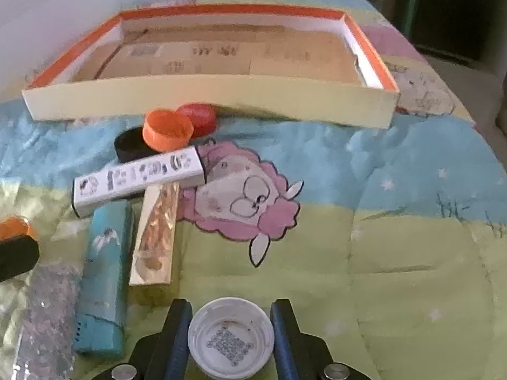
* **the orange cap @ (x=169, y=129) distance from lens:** 192 mm
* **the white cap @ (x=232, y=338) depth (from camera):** 114 mm
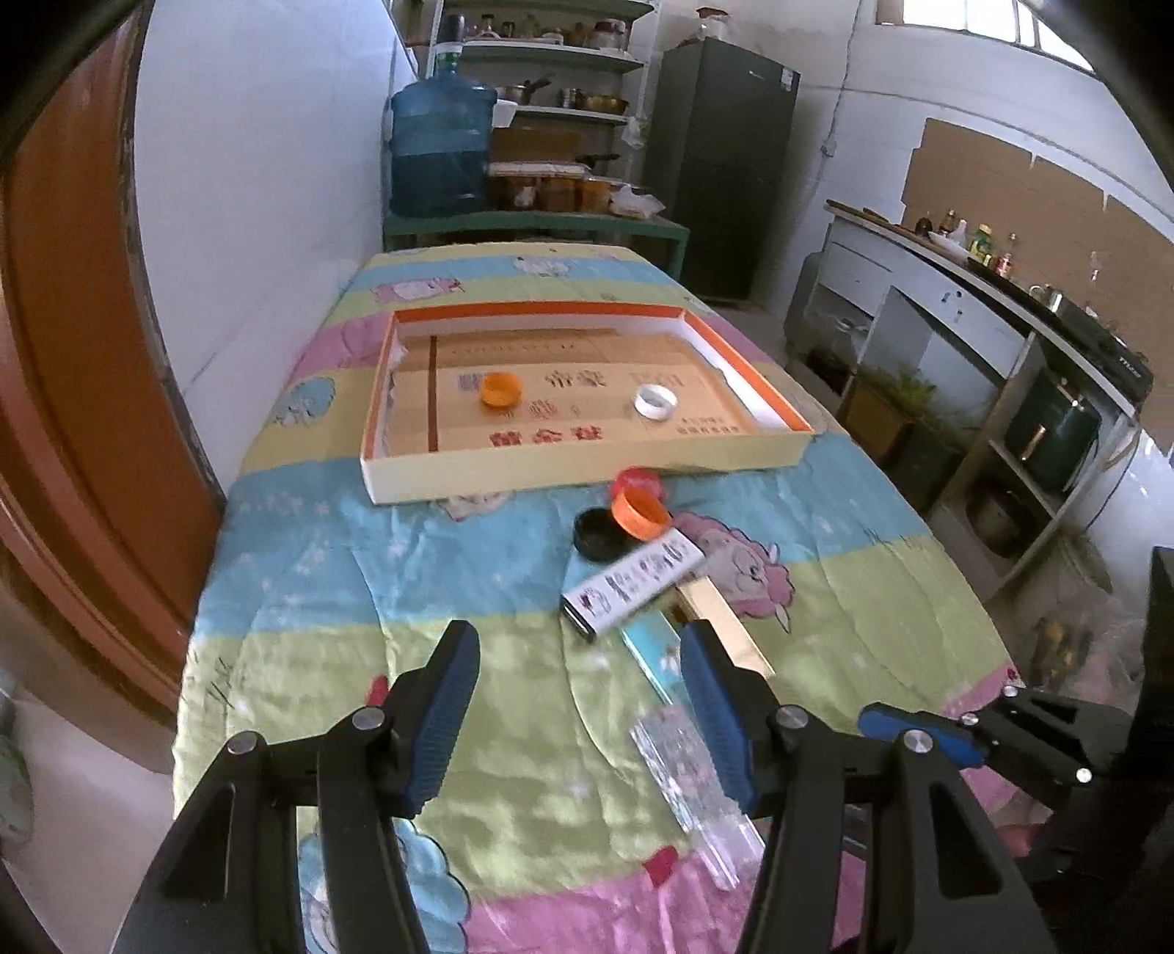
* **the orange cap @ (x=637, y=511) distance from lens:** 226 mm
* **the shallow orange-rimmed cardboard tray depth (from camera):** 374 mm
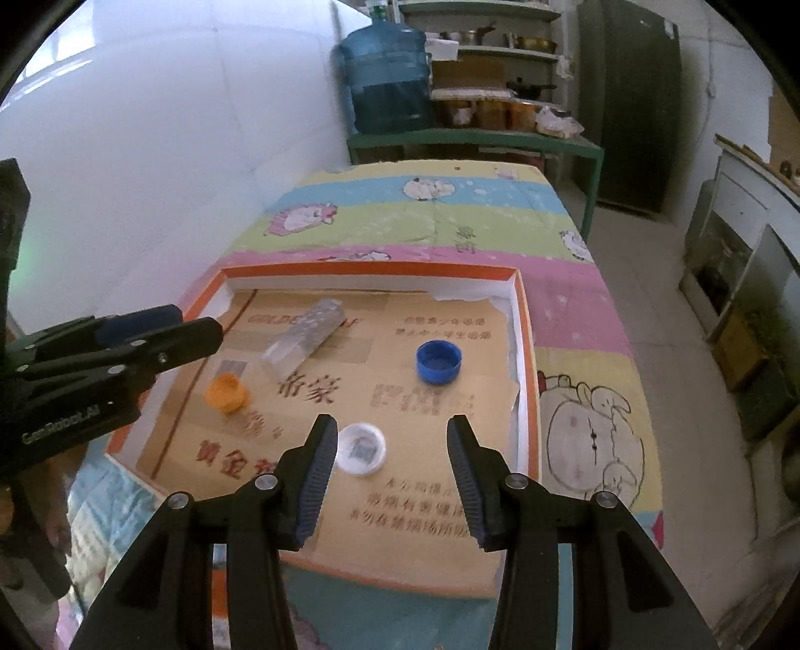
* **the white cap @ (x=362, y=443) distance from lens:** 174 mm
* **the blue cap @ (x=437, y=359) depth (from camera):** 212 mm
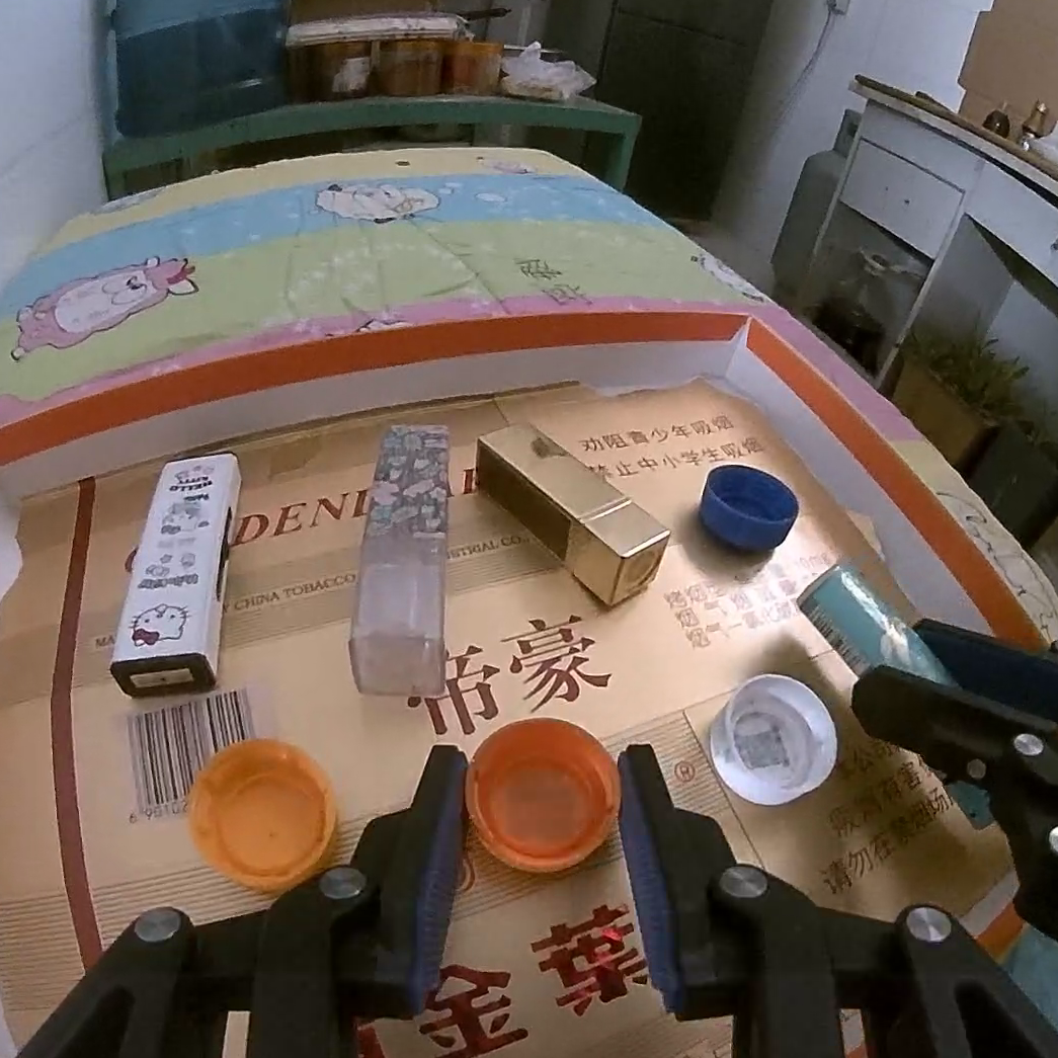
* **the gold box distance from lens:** 157 mm
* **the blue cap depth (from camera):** 187 mm
